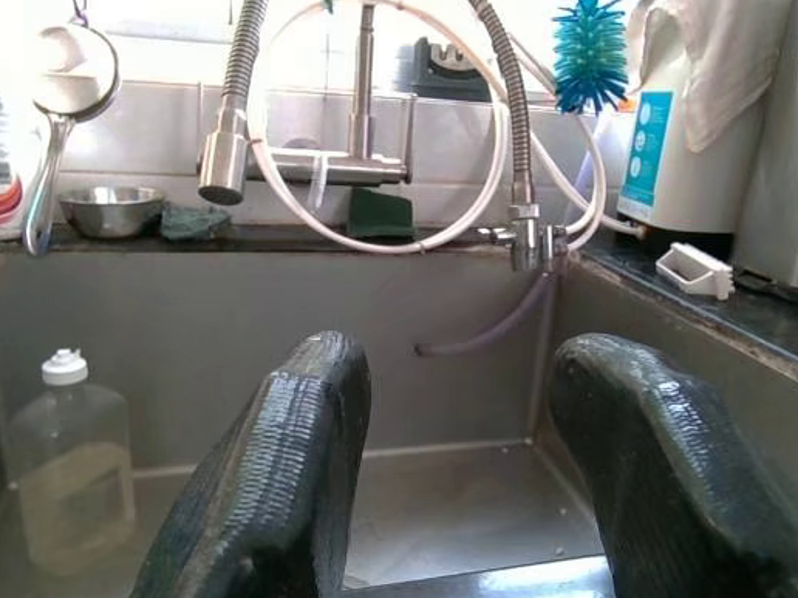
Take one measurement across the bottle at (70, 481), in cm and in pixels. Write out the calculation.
Real size ≈ 17.1 cm
Edge pixels: (61, 350), (77, 570)
Size in pixels = √((77 − 61)² + (570 − 350)²) = 221 px
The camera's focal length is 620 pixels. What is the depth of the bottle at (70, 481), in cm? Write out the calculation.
Distance = focal length × real size ÷ size in pixels = 620 × 17.1 ÷ 221 = 48.0 cm
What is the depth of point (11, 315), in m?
0.510
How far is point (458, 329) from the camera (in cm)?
61.9
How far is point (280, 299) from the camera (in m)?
0.564
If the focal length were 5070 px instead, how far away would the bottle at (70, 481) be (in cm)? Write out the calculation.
Distance = focal length × real size ÷ size in pixels = 5070 × 17.1 ÷ 221 = 392.3 cm
